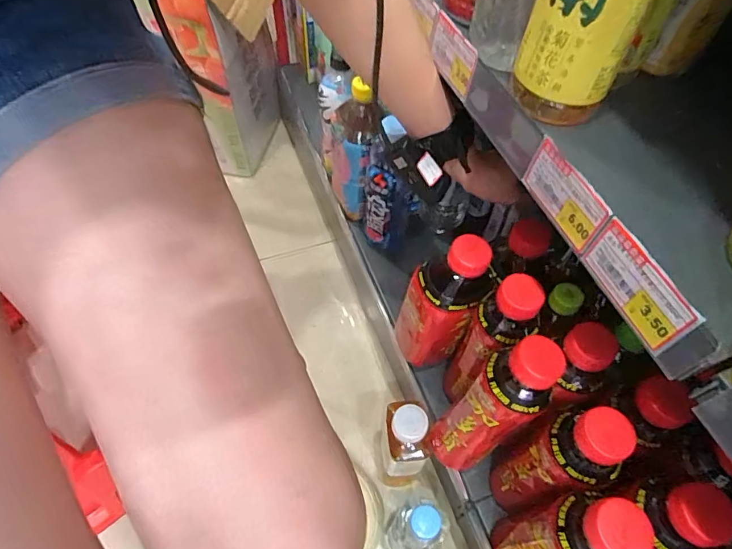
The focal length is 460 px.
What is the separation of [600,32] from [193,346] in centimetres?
29.4

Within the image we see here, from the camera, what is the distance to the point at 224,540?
19.3cm

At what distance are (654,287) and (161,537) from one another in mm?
269

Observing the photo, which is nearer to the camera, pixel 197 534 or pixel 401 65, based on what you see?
pixel 197 534

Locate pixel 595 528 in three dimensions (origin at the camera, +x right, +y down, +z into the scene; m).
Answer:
(0.154, 0.170, 0.294)

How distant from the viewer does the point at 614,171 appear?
345mm

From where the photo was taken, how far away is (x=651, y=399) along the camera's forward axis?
1.106 ft

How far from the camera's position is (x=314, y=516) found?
21.0 centimetres

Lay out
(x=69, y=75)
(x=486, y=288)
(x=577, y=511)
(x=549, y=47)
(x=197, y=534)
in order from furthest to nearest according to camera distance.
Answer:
1. (x=486, y=288)
2. (x=577, y=511)
3. (x=549, y=47)
4. (x=69, y=75)
5. (x=197, y=534)

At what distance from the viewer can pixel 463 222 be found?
2.439ft

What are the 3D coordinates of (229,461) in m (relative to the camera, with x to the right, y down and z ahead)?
(-0.059, 0.082, 0.200)

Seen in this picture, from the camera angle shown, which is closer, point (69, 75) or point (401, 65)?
point (69, 75)

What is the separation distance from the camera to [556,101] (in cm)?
31.5

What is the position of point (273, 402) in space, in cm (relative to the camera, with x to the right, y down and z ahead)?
(-4.4, 6.1, 21.8)

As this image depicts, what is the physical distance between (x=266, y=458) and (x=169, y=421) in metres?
0.05

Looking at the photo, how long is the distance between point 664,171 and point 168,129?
321mm

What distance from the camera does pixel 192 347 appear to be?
214mm

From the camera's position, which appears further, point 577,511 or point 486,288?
point 486,288

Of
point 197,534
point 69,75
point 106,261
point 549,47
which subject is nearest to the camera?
point 197,534

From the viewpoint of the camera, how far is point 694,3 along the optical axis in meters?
0.33

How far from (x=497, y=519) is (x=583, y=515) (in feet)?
0.67

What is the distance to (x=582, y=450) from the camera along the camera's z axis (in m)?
0.33

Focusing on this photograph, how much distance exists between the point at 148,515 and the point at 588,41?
0.35 meters
